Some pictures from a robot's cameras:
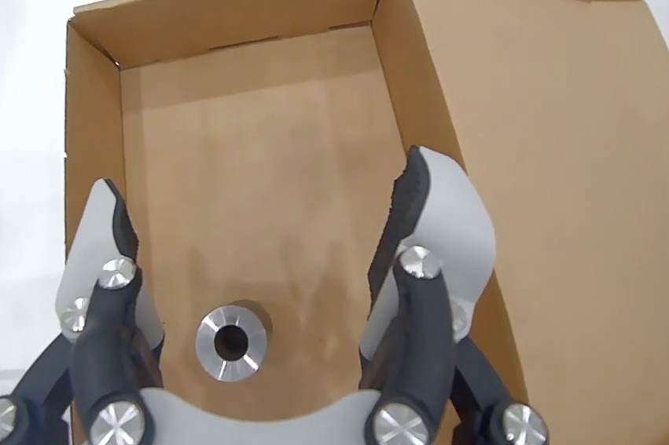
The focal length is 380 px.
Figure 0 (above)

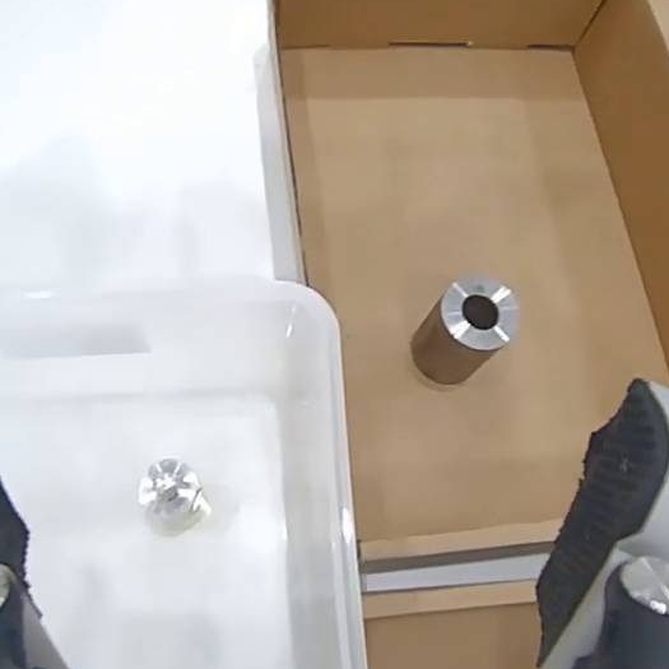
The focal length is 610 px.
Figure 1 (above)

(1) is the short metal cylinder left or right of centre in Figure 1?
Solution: right
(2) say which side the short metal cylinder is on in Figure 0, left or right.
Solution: left
